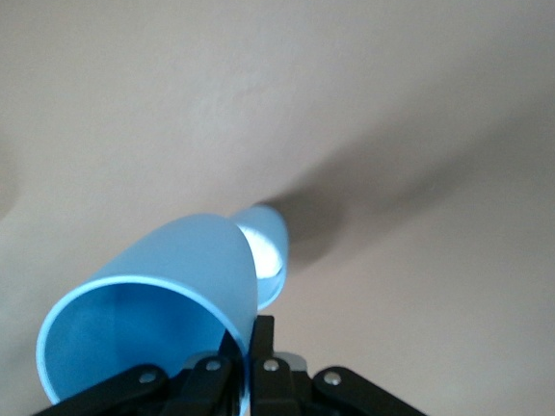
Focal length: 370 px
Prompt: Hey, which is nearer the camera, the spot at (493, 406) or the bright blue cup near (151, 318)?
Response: bright blue cup near (151, 318)

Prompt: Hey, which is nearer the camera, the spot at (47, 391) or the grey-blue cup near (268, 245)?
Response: spot at (47, 391)

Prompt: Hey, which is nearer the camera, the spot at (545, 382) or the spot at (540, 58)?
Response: spot at (540, 58)

